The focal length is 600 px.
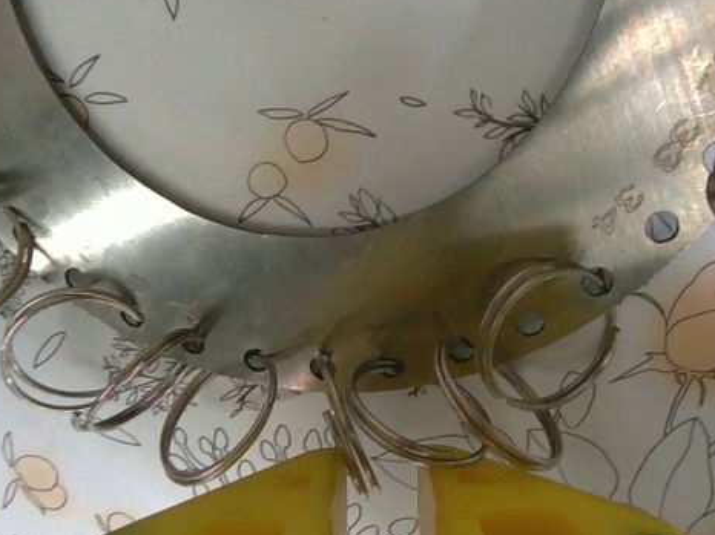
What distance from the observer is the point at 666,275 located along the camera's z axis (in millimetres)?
85

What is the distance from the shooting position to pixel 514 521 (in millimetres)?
72

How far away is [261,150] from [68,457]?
0.076 meters

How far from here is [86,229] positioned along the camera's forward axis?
10.2 cm

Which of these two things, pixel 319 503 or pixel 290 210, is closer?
pixel 319 503

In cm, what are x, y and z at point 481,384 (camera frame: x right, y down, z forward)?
(2.0, 1.9, 9.7)

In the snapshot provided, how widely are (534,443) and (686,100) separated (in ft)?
0.189

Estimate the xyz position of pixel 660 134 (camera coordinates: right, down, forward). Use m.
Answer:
(0.041, -0.018, 0.079)

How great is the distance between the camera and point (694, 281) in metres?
0.085

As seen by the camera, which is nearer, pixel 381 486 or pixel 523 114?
pixel 523 114

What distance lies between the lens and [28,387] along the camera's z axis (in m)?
0.117

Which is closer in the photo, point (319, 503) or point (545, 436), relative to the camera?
point (319, 503)

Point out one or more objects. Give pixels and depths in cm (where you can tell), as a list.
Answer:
- wide flat grey metal disc (678, 112): 7.8 cm
- keyring (345, 437)

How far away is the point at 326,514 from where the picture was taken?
0.236ft

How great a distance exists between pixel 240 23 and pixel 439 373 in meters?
0.061

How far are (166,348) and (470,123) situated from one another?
2.45 inches

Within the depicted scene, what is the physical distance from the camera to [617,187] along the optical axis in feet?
0.271

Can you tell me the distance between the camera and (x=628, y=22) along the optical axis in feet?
0.248
